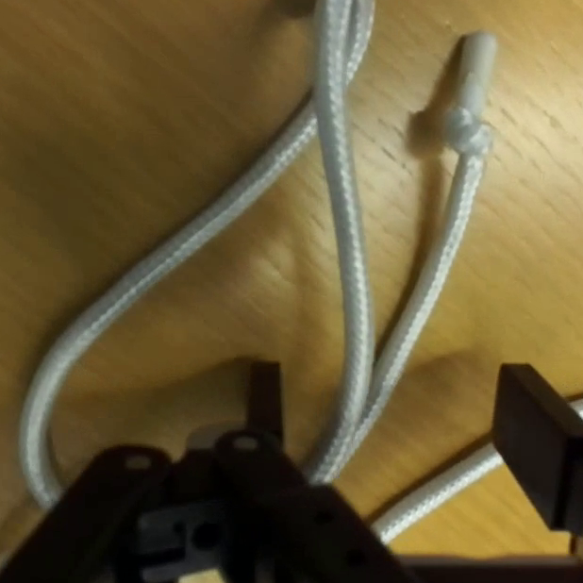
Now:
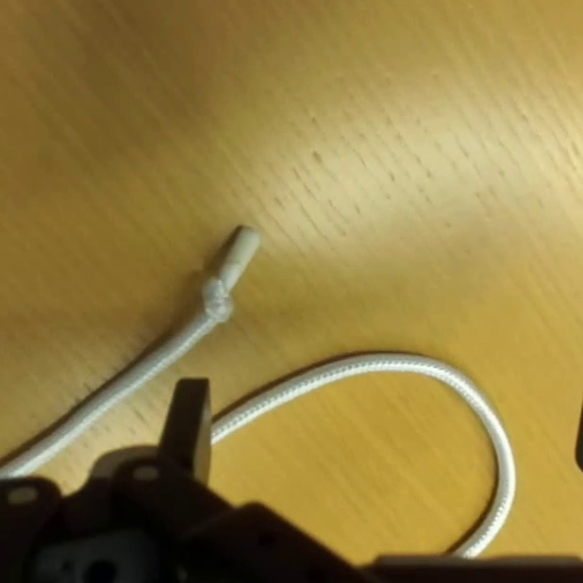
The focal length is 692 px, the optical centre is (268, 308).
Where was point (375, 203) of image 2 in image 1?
out of view
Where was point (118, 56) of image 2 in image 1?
out of view
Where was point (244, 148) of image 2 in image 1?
out of view
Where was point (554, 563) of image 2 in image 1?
on the gripper
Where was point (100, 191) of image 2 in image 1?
out of view
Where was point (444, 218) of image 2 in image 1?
out of view
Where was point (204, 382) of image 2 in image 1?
on the gripper
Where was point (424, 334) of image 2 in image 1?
out of view
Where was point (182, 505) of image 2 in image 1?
on the gripper
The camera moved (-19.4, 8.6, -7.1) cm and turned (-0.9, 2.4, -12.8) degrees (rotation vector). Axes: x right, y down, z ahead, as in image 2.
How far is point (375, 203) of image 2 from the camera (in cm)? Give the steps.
Same point in image 1: out of view, so can't triangulate
Depth ≈ 23.0 cm
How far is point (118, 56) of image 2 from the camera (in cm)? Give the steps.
Same point in image 1: out of view, so can't triangulate
Depth ≈ 20.5 cm
